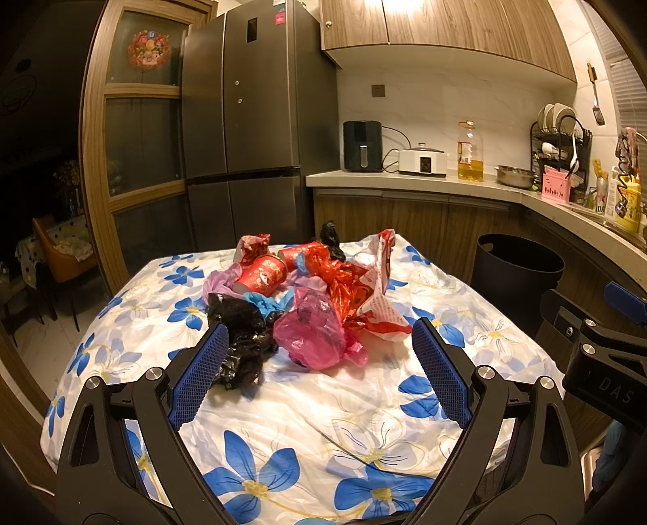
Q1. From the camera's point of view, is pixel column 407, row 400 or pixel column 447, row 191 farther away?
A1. Pixel column 447, row 191.

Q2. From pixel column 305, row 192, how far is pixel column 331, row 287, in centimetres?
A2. Approx. 79.4 cm.

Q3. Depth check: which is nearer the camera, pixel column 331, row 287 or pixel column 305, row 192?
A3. Pixel column 331, row 287.

